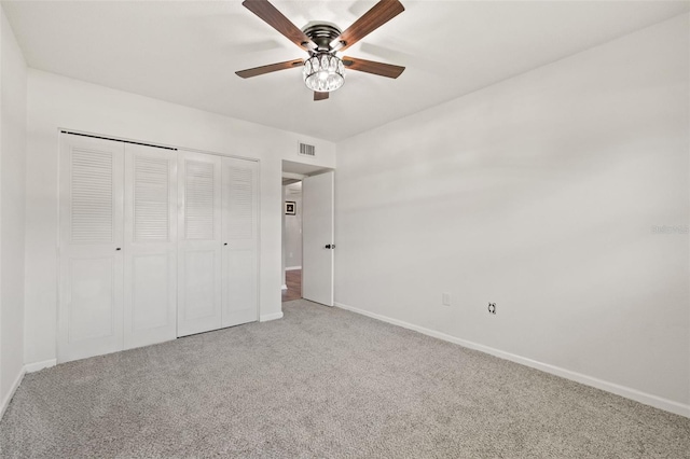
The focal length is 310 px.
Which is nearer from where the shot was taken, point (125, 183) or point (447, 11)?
point (447, 11)

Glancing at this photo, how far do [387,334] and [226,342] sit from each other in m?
1.70

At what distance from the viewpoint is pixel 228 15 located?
76.7 inches

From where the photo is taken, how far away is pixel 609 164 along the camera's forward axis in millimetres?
2229

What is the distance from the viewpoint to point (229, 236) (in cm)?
368

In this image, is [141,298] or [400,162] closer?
[141,298]

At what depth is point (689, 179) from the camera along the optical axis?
6.32 feet

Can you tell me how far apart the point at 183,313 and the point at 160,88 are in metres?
2.27

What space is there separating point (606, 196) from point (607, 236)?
287 mm

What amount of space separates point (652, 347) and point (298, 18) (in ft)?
10.4

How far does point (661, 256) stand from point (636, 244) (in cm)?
14

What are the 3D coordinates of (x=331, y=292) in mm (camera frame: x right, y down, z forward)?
(-202, 945, 4645)

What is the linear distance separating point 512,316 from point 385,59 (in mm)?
2428

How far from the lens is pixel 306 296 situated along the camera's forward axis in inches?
201

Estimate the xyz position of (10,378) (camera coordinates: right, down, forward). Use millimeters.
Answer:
(-2277, 1016, 2109)

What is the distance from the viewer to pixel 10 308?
213cm

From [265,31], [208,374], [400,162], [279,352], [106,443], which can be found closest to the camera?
[106,443]

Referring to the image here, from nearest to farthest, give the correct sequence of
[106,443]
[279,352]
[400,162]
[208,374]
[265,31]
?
[106,443] < [265,31] < [208,374] < [279,352] < [400,162]

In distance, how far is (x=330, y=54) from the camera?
2016 mm

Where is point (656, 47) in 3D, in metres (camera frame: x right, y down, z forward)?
(2.07, -1.21, 2.06)

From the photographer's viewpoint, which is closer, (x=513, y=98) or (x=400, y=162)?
(x=513, y=98)

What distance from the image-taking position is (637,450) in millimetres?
1646

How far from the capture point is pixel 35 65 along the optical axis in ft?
8.27
